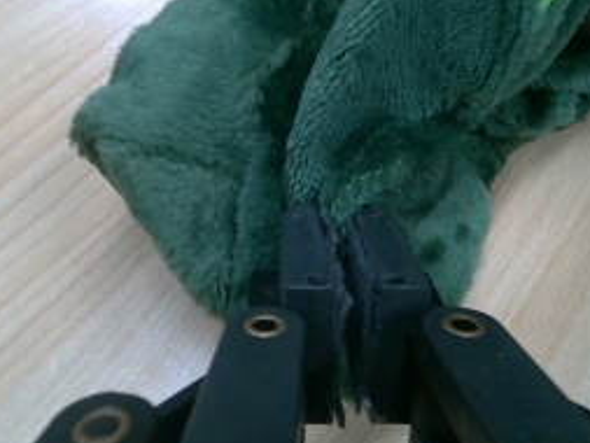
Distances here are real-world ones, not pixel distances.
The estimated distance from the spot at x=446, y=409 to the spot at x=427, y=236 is 2.0 inches.
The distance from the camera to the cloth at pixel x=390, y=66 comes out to 3.7 inches.
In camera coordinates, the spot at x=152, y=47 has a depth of 4.3 inches.
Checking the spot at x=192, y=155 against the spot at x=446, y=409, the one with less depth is the spot at x=446, y=409.
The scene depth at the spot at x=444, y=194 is 4.5 inches.
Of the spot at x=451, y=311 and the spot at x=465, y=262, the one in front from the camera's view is the spot at x=451, y=311.
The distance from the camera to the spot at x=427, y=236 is 4.2 inches.
